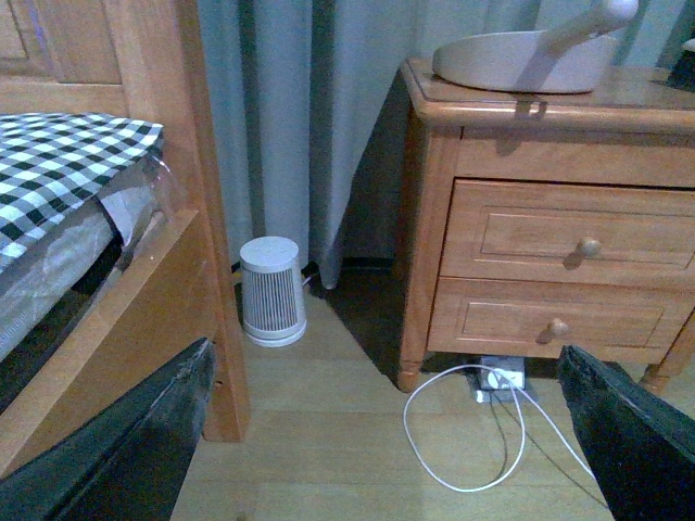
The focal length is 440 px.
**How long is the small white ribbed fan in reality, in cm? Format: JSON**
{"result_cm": 22}

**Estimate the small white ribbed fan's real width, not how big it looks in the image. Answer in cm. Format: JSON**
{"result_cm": 11}

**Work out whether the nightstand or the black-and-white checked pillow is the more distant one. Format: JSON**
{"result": "nightstand"}

